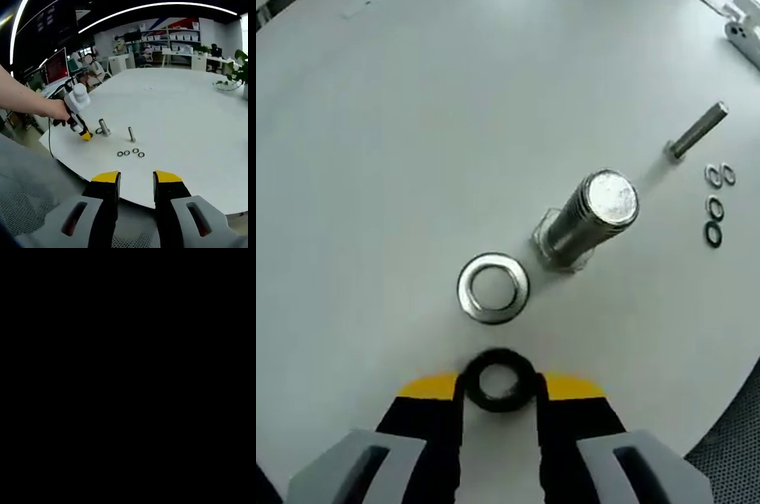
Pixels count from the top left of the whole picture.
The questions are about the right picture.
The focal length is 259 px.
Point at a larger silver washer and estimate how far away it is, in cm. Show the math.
Location: (495, 316)
Edge pixels: (457, 288), (529, 288)
Size in the image = 529 - 457 = 72 px
Real size ≈ 3.7 cm
Depth = focal length * real size / size in the image = 259 * 3.7 / 72 = 13.3 cm
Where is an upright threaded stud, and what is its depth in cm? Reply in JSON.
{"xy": [588, 216], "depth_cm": 7.0}
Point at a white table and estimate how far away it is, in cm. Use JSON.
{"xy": [333, 182], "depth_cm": 14.3}
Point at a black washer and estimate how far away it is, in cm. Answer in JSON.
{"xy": [498, 358], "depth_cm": 12.2}
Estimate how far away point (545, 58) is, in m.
0.154
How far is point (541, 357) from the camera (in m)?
0.125
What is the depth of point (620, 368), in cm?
12.3
